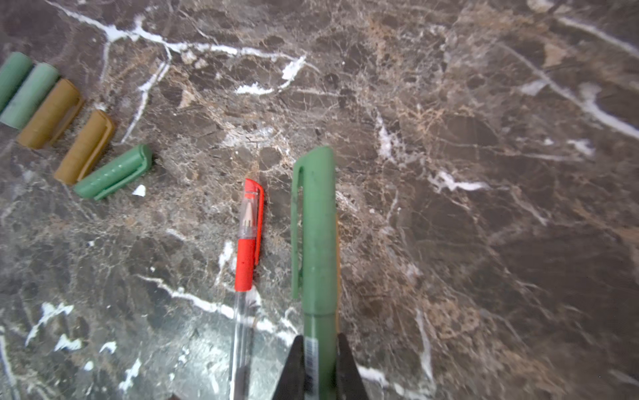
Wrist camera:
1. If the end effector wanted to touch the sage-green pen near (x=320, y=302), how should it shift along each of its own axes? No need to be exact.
0 cm left, 2 cm up and 1 cm back
